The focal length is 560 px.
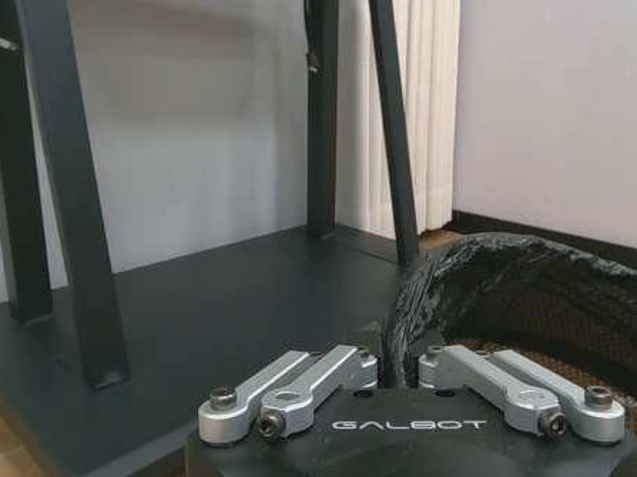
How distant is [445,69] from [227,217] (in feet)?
1.969

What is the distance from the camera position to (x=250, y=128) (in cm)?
108.7

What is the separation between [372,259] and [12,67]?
595mm

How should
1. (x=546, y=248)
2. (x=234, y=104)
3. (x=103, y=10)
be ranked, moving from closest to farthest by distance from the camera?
(x=546, y=248) < (x=103, y=10) < (x=234, y=104)

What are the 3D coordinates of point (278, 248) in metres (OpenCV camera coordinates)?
(-0.071, 0.018, 1.040)

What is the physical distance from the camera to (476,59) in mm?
1288

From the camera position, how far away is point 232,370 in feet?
2.118

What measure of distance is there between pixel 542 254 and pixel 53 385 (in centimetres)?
53.4

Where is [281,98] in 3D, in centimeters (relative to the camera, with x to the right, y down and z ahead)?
(-7.3, -28.0, 112.7)

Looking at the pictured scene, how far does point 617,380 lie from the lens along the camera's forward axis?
0.284m

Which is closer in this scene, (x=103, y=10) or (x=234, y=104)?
(x=103, y=10)

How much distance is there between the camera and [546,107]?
47.55 inches

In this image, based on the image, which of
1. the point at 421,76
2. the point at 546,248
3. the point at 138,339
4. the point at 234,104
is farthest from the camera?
the point at 421,76

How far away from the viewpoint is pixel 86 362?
0.596 metres

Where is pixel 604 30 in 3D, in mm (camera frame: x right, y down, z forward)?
(587, -426, 1088)

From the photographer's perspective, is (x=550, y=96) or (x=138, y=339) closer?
(x=138, y=339)

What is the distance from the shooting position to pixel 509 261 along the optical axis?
0.898 ft

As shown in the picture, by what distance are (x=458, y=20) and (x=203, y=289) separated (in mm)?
854

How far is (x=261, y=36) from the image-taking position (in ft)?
3.463

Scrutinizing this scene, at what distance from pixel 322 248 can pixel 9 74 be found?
1.845 feet

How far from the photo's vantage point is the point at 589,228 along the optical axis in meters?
1.213

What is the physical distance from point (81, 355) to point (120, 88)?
45.8cm
